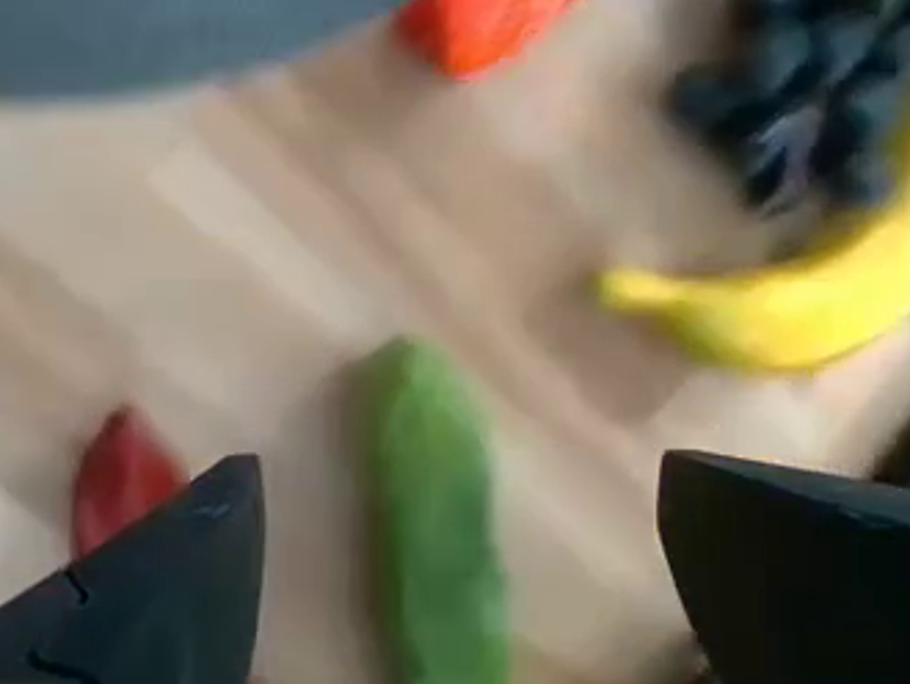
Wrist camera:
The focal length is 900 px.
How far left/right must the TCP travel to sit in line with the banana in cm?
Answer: 10.5 to the right
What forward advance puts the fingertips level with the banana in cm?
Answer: 15.2
